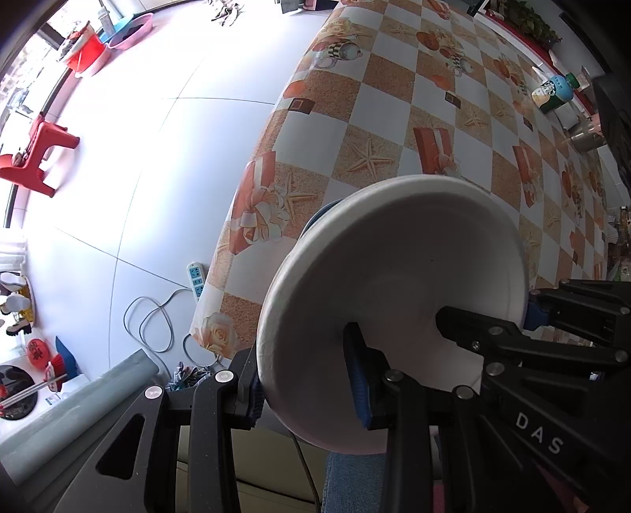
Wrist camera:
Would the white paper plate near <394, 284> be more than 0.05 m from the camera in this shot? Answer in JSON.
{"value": true}

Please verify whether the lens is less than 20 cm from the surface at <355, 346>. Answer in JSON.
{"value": true}

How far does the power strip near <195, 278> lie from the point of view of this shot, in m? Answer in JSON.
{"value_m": 0.780}

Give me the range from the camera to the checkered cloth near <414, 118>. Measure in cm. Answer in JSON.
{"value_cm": 21.2}

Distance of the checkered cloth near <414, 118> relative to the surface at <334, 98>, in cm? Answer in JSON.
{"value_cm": 9.2}

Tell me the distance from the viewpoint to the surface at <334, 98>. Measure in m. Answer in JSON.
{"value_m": 0.203}

